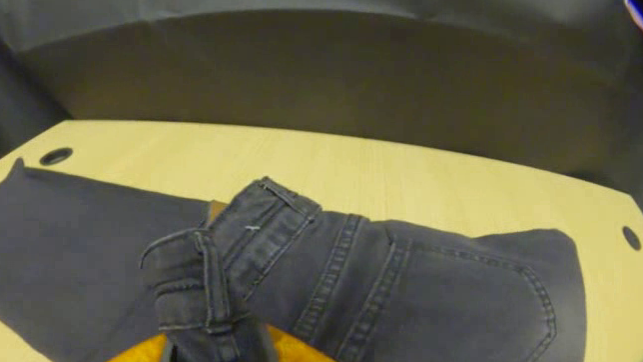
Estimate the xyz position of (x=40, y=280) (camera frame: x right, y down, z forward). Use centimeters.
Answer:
(-19.0, 7.9, 14.8)

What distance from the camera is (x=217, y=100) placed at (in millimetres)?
376

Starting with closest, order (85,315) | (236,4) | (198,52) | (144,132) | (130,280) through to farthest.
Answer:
1. (85,315)
2. (130,280)
3. (236,4)
4. (198,52)
5. (144,132)

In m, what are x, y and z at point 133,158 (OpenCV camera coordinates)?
(-0.206, -0.032, 0.311)

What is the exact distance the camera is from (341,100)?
1.173 feet

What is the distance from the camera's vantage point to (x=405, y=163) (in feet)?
1.150

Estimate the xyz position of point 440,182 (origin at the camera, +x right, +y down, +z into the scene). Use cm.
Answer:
(12.9, 0.0, 32.7)

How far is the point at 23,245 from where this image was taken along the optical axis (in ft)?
0.551

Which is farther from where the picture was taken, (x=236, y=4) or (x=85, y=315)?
(x=236, y=4)

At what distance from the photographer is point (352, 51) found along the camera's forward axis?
12.19 inches

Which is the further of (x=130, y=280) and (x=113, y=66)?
(x=113, y=66)

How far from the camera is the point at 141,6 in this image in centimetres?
28.5

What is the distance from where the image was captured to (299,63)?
0.327 meters

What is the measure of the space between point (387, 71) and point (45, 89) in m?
0.466

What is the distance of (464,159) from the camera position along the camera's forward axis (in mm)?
375

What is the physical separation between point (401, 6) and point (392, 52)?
0.057 metres

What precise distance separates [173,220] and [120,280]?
0.072m

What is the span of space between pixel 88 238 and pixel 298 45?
0.288 m

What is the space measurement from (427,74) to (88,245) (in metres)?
0.365

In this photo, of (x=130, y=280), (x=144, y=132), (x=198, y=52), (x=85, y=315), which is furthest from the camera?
(x=144, y=132)

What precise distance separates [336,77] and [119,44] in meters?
0.274

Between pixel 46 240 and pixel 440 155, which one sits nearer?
pixel 46 240

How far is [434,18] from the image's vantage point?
0.880 ft
